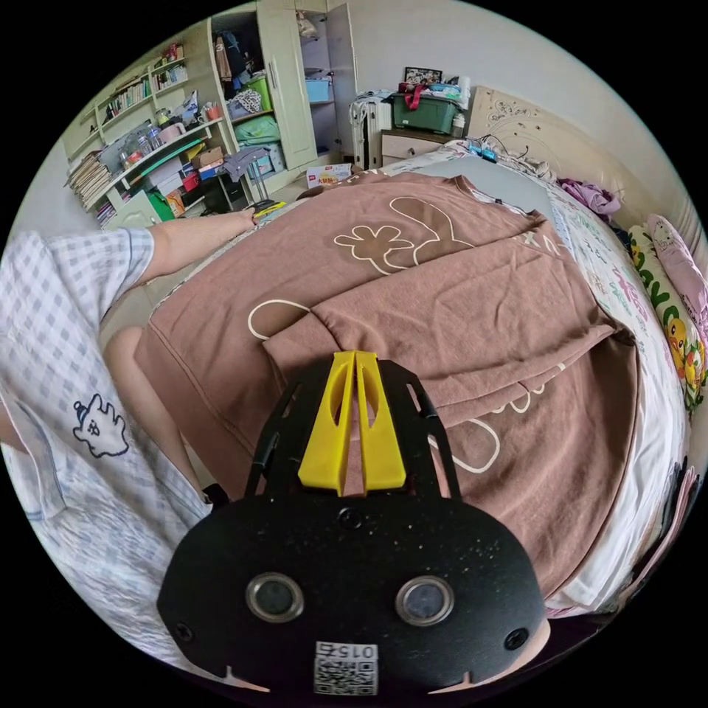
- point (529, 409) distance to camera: 6.8 inches.
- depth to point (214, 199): 58.0 inches.
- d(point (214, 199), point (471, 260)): 97.8 inches.
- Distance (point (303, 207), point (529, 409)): 20.4 inches.
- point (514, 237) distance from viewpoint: 12.1 inches.
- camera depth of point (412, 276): 10.0 inches.
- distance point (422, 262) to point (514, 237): 10.1 inches.
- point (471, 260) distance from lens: 10.6 inches.
